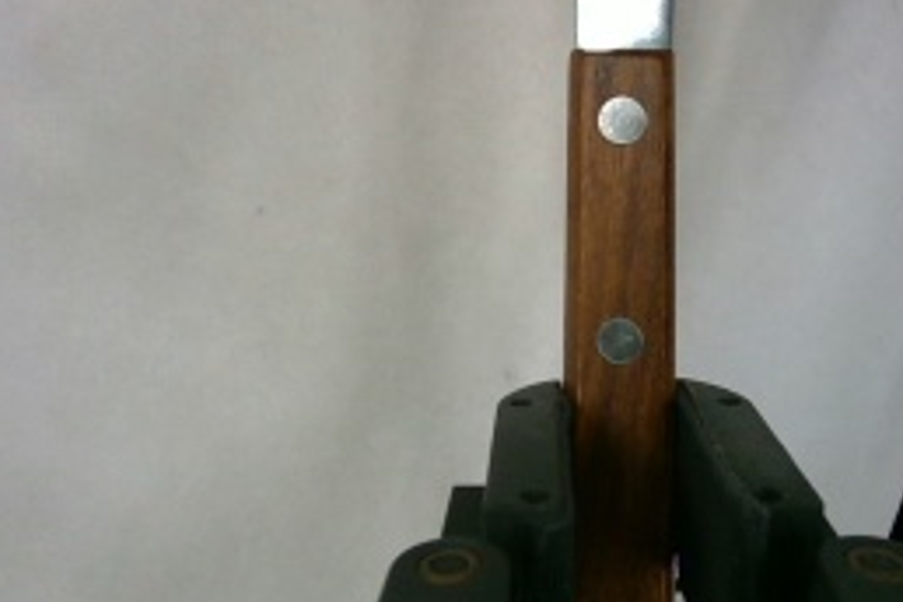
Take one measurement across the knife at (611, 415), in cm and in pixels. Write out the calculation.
Physical size ≈ 1.1 cm
Opposite edges: (573, 415), (671, 416)
Apparent size = sqrt((671 - 573)^2 + (416 - 415)^2) = 98 px
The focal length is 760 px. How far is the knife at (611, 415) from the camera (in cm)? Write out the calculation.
Depth = focal length * physical size / apparent size = 760 * 1.1 / 98 = 8.5 cm
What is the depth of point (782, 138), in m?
0.157
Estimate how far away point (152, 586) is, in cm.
14.2
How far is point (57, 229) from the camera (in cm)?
13.9
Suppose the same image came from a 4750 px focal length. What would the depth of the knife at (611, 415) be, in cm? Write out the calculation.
Depth = focal length * physical size / apparent size = 4750 * 1.1 / 98 = 53.3 cm
